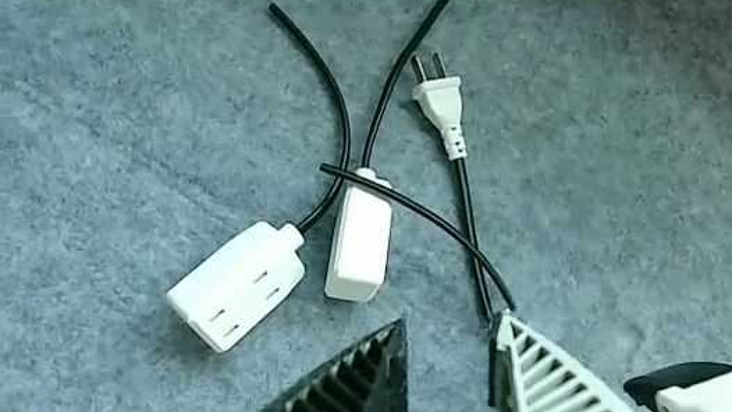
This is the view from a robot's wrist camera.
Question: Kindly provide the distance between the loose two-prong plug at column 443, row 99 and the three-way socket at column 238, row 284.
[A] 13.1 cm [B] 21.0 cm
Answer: A

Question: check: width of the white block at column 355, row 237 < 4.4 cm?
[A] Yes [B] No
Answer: A

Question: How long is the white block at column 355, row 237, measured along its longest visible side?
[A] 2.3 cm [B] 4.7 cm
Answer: B

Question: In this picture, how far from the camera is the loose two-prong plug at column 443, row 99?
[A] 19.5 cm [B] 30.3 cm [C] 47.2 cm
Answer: B

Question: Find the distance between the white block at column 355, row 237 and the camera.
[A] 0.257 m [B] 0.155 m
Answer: A

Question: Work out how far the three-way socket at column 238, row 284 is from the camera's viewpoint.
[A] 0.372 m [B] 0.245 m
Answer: B

